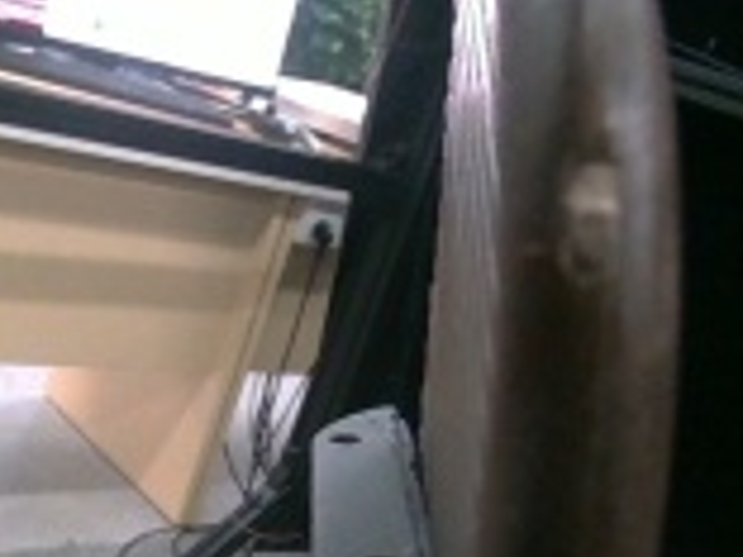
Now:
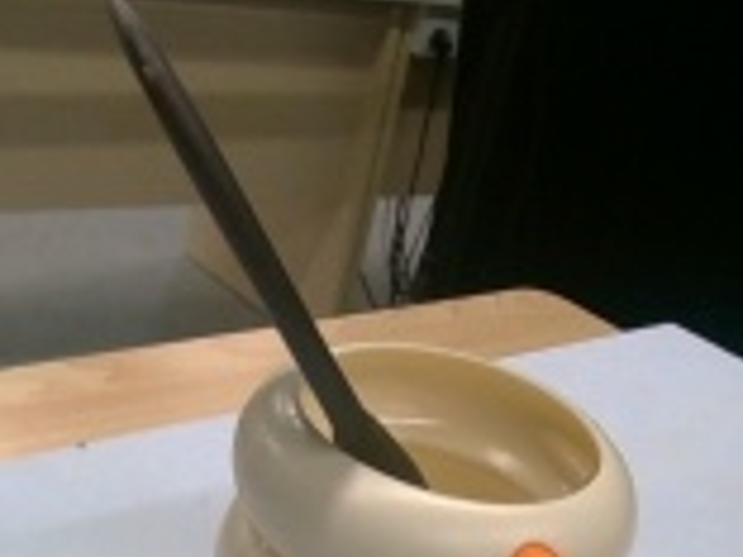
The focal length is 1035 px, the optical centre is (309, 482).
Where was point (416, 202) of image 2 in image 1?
[287, 379]
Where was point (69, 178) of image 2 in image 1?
out of view
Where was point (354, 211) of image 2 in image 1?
[223, 382]
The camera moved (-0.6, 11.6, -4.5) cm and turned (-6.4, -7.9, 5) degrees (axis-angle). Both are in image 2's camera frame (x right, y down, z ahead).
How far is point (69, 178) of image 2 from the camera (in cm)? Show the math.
Match in image 1: out of view, so can't triangulate
Depth by eye ≈ 159.1 cm
